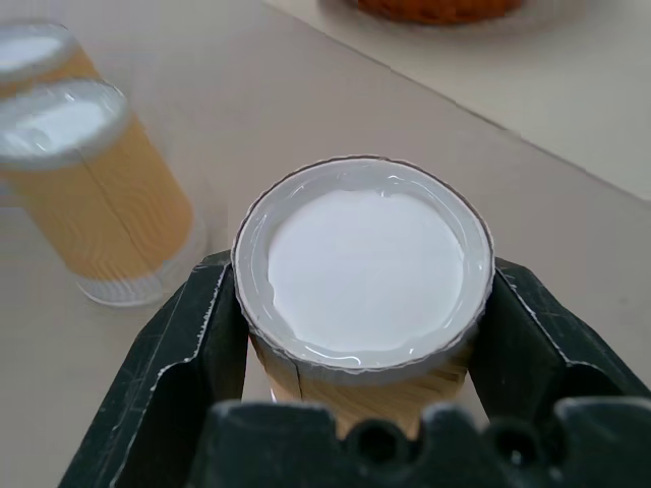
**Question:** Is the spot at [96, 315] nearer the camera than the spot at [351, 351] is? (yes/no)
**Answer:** No.

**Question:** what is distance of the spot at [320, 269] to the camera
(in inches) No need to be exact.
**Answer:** 3

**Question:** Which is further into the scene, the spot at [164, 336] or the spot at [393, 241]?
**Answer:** spot at [393, 241]

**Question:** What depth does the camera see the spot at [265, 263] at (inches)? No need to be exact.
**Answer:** 3

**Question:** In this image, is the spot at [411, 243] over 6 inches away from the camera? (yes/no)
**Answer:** No.

